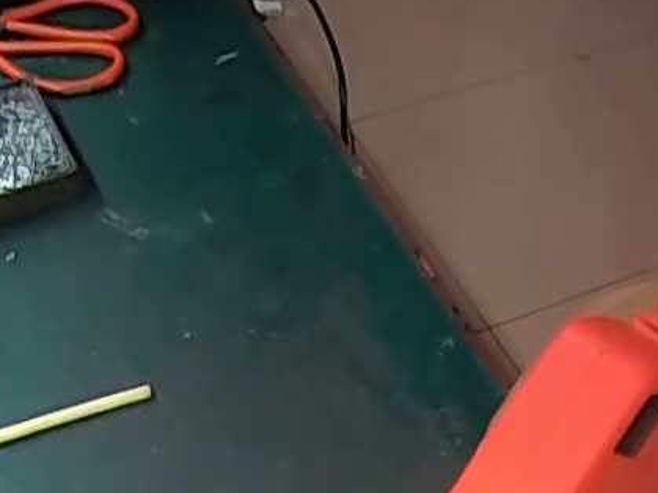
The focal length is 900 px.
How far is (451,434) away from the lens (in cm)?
34.6

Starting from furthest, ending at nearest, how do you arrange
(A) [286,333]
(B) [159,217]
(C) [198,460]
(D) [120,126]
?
1. (D) [120,126]
2. (B) [159,217]
3. (A) [286,333]
4. (C) [198,460]

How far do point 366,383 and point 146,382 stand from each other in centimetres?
8.8

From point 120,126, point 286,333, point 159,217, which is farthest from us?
point 120,126

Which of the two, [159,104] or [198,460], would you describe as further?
[159,104]

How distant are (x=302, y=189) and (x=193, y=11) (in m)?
0.156

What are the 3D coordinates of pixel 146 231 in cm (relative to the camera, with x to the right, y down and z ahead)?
(-8.3, -0.6, 41.2)

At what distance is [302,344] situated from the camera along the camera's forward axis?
0.370 meters

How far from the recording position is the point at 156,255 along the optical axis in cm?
40.5

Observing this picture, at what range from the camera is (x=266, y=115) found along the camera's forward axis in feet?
1.523

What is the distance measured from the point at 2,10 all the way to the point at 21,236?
0.174m

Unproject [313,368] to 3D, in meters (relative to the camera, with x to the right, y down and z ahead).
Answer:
(-0.007, 0.050, 0.364)

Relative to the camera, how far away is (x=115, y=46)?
494 mm

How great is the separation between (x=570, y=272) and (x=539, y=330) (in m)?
0.610

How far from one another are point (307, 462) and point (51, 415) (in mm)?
101

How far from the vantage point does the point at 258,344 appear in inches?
14.61

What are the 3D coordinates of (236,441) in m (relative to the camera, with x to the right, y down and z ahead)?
(-0.036, 0.075, 0.339)

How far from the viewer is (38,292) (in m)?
0.389

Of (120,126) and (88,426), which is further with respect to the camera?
(120,126)

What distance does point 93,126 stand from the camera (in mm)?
460

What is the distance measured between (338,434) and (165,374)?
0.075 m

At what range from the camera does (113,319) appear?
38.3 centimetres

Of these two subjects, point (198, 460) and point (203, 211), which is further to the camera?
point (203, 211)
